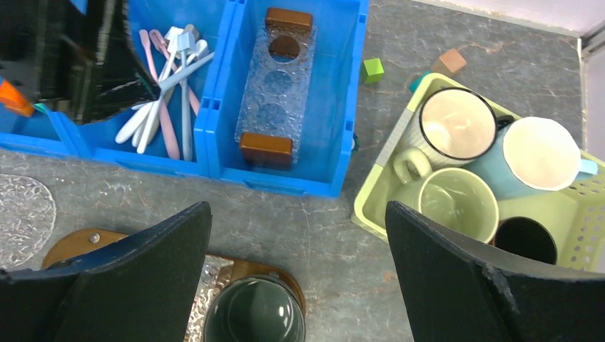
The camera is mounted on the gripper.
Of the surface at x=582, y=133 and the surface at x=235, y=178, the surface at x=582, y=133 is lower.
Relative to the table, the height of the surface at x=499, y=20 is 0 mm.
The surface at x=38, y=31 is 251 mm above the table.
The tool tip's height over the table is 259 mm.
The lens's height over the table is 408 mm.
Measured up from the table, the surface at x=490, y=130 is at 98 mm.
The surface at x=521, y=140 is 112 mm above the table.
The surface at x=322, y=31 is 52 mm above the table.
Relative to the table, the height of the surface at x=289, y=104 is 70 mm.
